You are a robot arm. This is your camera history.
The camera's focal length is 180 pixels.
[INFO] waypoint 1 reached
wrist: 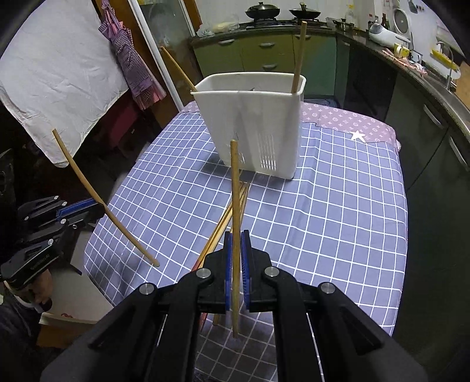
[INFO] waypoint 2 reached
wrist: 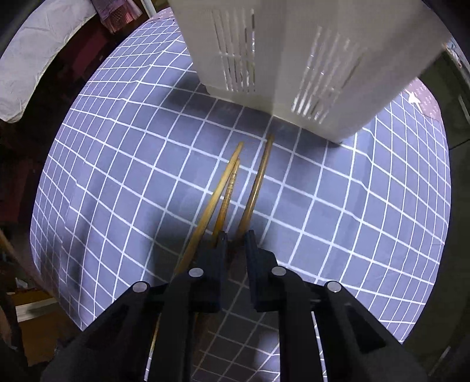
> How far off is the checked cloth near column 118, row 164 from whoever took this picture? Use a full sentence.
Relative to the camera, the checked cloth near column 118, row 164 sits at a depth of 14.9 cm.
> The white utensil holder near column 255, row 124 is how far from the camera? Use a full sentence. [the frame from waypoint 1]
Seen from the camera, the white utensil holder near column 255, row 124 lies at a depth of 21.4 cm.
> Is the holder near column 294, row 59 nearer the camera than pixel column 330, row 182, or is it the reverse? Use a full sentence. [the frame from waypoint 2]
Of pixel column 330, row 182 and the holder near column 294, row 59, the one nearer the lens is the holder near column 294, row 59.
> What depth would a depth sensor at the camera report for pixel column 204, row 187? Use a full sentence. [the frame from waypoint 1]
From the look of it, pixel column 204, row 187 is 32.1 cm from the camera.
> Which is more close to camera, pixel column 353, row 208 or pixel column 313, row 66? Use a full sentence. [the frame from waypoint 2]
Between pixel column 353, row 208 and pixel column 313, row 66, the one that comes first in depth is pixel column 313, row 66.
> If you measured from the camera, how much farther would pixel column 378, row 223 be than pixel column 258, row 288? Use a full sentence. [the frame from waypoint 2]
Along the viewing axis, pixel column 378, row 223 lies beyond pixel column 258, row 288 by 4.8 cm.
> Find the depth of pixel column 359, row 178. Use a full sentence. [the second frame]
From where the picture was taken, pixel column 359, row 178 is about 12.7 cm away.
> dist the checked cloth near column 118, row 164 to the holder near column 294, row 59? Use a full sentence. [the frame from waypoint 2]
The checked cloth near column 118, row 164 and the holder near column 294, row 59 sit about 16.9 cm from each other.
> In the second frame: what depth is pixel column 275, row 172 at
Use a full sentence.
The range from the camera to pixel column 275, row 172 is 13.4 cm.
